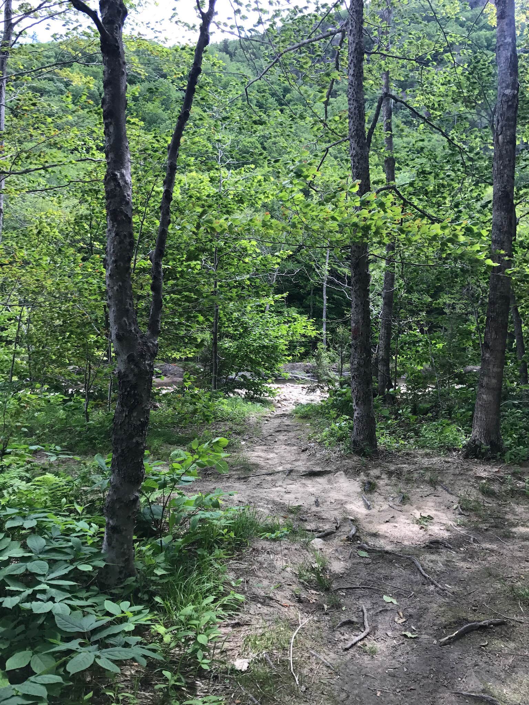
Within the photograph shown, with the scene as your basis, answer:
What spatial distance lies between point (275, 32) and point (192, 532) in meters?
7.16

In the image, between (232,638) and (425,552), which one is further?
(425,552)

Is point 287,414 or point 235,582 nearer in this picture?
point 235,582

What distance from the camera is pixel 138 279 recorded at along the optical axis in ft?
21.9

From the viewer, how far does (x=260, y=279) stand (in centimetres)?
1156

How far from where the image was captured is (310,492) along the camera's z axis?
573 centimetres

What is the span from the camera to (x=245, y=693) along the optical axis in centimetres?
225

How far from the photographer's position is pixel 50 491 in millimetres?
3242

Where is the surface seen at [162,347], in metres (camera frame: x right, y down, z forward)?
(-1.95, -0.10, 8.23)

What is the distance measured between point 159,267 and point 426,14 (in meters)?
10.3

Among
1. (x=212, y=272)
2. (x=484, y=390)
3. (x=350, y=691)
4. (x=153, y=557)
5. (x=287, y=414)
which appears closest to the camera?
(x=350, y=691)

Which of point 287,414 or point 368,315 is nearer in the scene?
point 368,315

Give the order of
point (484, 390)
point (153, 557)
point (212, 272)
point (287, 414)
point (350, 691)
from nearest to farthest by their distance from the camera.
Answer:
point (350, 691), point (153, 557), point (484, 390), point (212, 272), point (287, 414)

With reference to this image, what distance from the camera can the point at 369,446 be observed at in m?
6.96

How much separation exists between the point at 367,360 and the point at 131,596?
5.18 m

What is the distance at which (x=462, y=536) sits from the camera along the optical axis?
439cm

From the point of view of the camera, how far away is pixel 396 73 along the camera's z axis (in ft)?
32.1

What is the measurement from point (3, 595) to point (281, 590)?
1.88m

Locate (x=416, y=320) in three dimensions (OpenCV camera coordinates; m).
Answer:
(3.13, -0.66, 8.88)

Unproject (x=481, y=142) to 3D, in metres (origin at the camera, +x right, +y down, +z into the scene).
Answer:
(4.81, -4.65, 9.52)

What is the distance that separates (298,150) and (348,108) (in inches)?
39.9

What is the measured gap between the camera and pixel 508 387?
27.1 ft

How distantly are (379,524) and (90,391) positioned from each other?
6553mm
